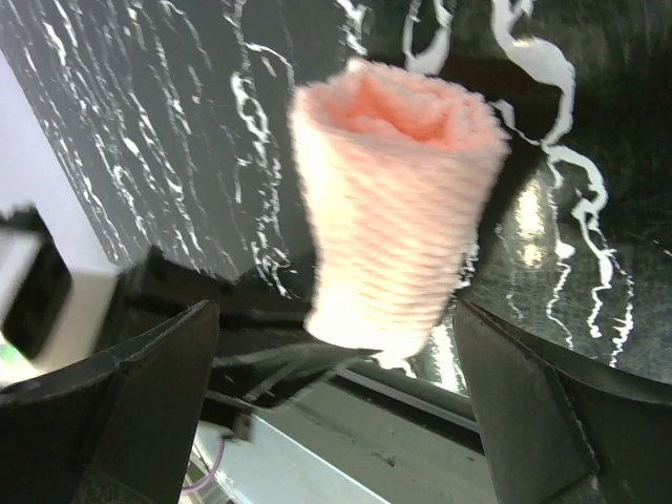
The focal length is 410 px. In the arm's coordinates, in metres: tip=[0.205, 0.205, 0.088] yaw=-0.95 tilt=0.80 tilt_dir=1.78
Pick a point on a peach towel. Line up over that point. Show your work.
Peach towel: pixel (400, 151)
Spot straight below the gripper: (364, 289)
Error right in the picture ≈ 0.006 m
Error up in the picture ≈ 0.053 m
Picture right, in the arm's axes = (cos(yaw), sin(yaw)) = (cos(-0.95), sin(-0.95)) = (0.582, -0.813)
Picture up, in the arm's axes = (-sin(yaw), cos(yaw)) = (0.813, 0.582)
Move = error right × picture right + error up × picture up = 0.006 × (0.582, -0.813) + 0.053 × (0.813, 0.582) = (0.047, 0.026) m
New position = tip + move = (0.205, 0.205) + (0.047, 0.026) = (0.252, 0.231) m
Length of the move = √(0.047² + 0.026²) = 0.054 m
Already lined up (within 0.02 m)? 0.054 ≥ 0.02, so no
